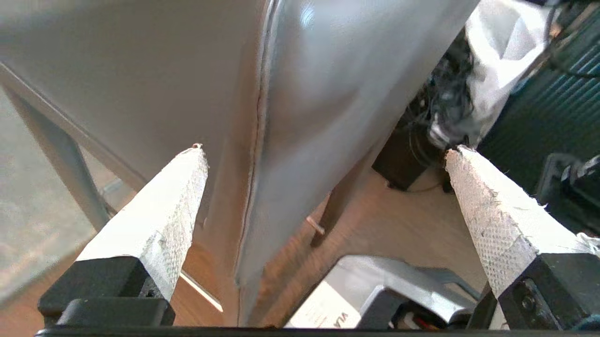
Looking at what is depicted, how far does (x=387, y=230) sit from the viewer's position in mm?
1030

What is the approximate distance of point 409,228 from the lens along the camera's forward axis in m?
1.06

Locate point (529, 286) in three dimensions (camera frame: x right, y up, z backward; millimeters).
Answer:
(60, -30, -79)

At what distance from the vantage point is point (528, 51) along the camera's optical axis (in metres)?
0.77

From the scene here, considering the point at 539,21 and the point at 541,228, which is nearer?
the point at 541,228

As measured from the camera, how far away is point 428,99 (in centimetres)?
91.2

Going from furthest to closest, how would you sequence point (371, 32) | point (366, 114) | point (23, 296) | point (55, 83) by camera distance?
point (23, 296)
point (55, 83)
point (366, 114)
point (371, 32)

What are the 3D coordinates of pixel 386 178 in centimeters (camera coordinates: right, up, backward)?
(31.1, -2.1, -111.2)

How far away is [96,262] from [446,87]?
0.96 metres

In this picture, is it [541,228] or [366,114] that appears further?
[366,114]

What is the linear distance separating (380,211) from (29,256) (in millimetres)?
990

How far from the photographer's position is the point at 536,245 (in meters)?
0.08

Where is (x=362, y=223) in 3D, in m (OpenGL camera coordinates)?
(0.206, -0.170, -1.018)

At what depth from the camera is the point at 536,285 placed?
0.08 m

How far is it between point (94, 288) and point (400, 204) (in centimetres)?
112.1

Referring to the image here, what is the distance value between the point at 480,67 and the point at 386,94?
0.75 meters

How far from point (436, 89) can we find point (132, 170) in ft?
2.78

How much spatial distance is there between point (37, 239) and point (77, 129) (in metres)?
0.64

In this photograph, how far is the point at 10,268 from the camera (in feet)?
2.24

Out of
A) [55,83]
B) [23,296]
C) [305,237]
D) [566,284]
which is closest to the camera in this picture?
[566,284]

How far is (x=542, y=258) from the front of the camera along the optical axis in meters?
0.08

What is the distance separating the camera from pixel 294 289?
0.83 meters

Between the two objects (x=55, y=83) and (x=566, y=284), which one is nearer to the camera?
(x=566, y=284)
